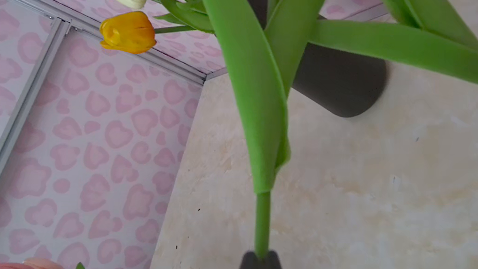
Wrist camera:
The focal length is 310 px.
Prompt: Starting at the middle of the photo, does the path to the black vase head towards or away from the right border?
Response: towards

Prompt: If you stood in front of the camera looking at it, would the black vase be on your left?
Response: yes

